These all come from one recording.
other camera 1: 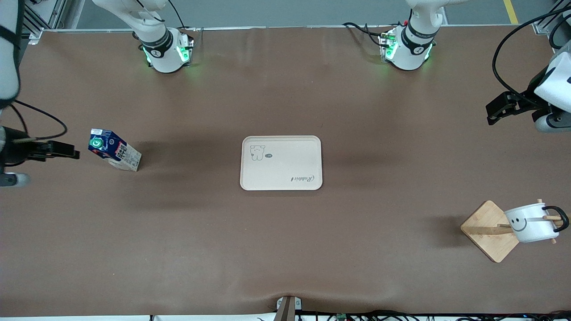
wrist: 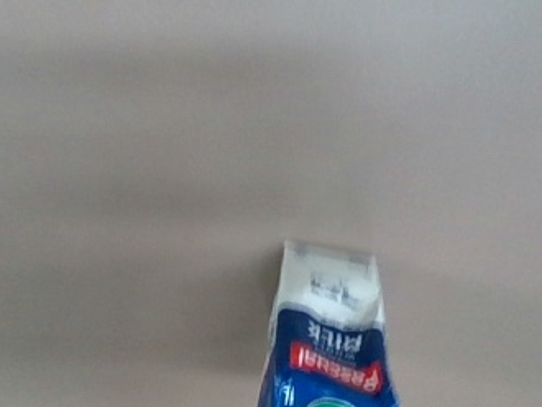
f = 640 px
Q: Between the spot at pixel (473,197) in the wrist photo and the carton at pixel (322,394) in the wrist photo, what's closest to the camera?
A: The carton at pixel (322,394) in the wrist photo
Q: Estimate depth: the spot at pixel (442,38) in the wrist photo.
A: 47.2 centimeters
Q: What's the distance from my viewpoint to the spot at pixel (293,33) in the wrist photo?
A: 47.6 centimeters
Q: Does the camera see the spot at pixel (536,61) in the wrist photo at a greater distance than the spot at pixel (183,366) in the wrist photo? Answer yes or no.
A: No
